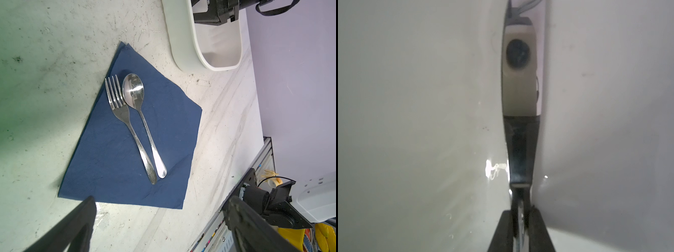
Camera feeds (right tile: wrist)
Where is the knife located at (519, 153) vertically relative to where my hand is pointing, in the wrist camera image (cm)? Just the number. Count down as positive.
-3.9
